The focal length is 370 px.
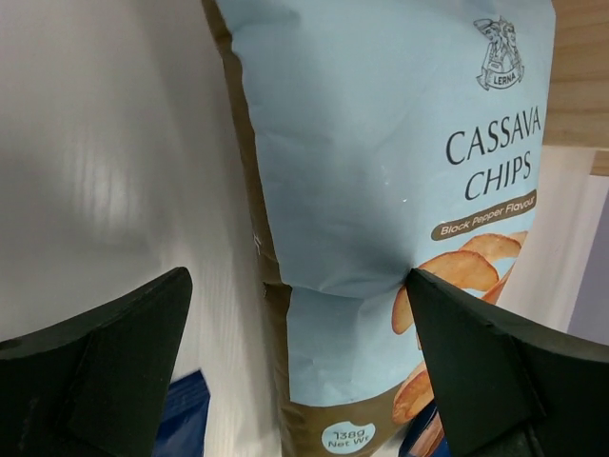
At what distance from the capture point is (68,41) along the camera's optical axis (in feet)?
0.394

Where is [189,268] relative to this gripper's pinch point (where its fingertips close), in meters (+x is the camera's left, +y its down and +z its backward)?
(0.050, -0.003, -0.015)

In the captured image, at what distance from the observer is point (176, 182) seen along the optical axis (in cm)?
15.3

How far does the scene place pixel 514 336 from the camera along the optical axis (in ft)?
0.266

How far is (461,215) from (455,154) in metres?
0.025

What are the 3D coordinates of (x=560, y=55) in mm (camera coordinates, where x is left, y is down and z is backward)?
(-141, -98, -203)

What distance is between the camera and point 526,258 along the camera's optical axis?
43.0 cm

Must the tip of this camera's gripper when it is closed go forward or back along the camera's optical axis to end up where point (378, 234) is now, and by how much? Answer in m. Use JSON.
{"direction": "back", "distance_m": 0.022}

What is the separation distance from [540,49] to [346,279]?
119 mm

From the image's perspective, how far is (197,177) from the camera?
0.518 feet

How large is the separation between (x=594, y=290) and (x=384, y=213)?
2.415 feet

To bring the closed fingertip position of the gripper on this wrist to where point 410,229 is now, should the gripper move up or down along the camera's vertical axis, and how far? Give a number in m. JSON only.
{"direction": "up", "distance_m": 0.020}

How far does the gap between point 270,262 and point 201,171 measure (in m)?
0.054

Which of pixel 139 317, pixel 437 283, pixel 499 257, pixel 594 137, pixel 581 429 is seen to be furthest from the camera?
pixel 594 137

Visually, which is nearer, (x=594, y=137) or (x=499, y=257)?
(x=499, y=257)

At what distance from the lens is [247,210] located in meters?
0.177

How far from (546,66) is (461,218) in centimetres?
7.3

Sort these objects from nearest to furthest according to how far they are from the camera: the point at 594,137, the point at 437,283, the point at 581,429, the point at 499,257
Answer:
the point at 581,429, the point at 437,283, the point at 499,257, the point at 594,137

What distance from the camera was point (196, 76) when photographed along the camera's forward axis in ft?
0.486

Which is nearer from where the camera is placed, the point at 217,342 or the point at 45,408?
the point at 45,408

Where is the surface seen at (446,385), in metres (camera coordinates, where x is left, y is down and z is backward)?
(-0.043, 0.046, -0.112)

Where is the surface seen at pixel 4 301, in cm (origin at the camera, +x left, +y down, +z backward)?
(10.2, 2.3, -12.4)

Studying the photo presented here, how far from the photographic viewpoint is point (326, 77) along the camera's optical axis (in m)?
0.104

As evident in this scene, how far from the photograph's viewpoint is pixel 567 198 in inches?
18.79

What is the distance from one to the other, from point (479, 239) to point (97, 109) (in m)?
0.155

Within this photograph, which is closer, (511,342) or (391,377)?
(511,342)

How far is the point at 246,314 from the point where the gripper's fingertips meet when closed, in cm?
5.5
